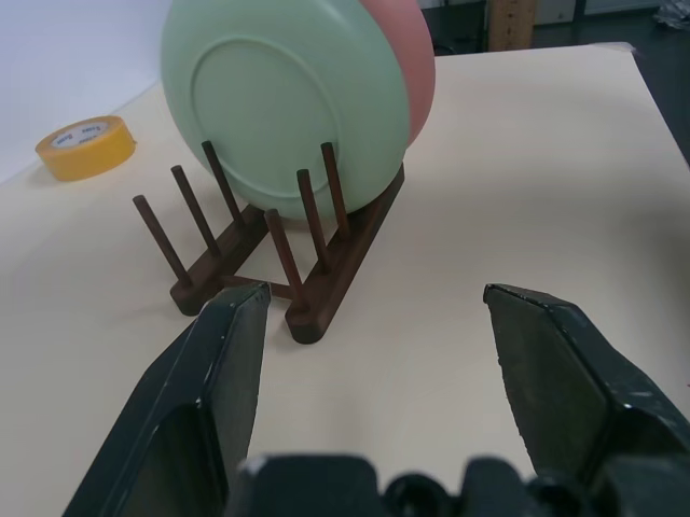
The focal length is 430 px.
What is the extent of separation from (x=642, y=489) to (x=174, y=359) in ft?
0.219

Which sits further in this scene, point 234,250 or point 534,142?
point 534,142

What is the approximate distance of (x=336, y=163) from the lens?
26.5 centimetres

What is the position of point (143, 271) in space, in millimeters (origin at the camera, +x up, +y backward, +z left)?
(-7, -328, 153)

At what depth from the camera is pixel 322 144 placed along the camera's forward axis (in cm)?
24.7

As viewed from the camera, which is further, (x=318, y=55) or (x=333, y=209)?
(x=333, y=209)

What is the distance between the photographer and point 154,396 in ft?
0.202

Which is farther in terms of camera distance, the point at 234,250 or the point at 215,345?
the point at 234,250

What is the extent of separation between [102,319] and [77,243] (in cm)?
12.1

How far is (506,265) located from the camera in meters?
0.273

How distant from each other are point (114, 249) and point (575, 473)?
1.220 ft

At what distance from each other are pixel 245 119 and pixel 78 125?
39.4cm

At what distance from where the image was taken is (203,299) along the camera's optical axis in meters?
0.281

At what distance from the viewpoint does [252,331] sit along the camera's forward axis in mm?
84

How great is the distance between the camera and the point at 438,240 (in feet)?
0.993

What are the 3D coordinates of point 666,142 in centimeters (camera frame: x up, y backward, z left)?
(10.1, -35.2, -27.0)

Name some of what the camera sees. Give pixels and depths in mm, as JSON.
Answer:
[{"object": "yellow tape roll", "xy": [87, 145], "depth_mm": 476}]

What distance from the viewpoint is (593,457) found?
0.210ft
